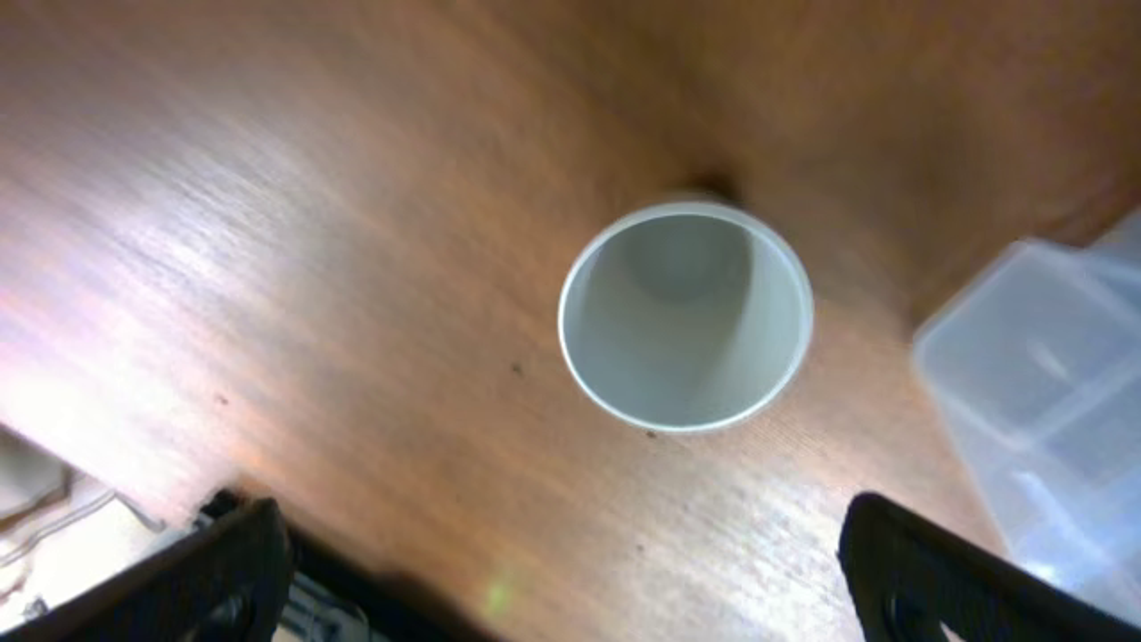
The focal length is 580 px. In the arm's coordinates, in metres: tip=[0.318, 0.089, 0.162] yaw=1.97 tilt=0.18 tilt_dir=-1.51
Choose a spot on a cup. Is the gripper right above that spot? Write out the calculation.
Cup: at (687, 291)
Going straight down, the gripper lands at: (638, 252)
Offset right in the picture ~ 0.022 m
Offset up in the picture ~ -0.017 m
Picture right, in the arm's axes = (cos(yaw), sin(yaw)) = (cos(1.97), sin(1.97)) = (-0.389, 0.921)
Picture up, in the arm's axes = (-sin(yaw), cos(yaw)) = (-0.921, -0.389)
Move = offset right * picture right + offset up * picture up = 0.022 * (-0.389, 0.921) + (-0.017) * (-0.921, -0.389) = (0.007, 0.027) m
New position = tip + move = (0.318, 0.089) + (0.007, 0.027) = (0.325, 0.116) m
Distance to move = sqrt(0.007**2 + 0.027**2) = 0.028 m
Lined up (within 0.02 m)? 0.028 >= 0.02, so no
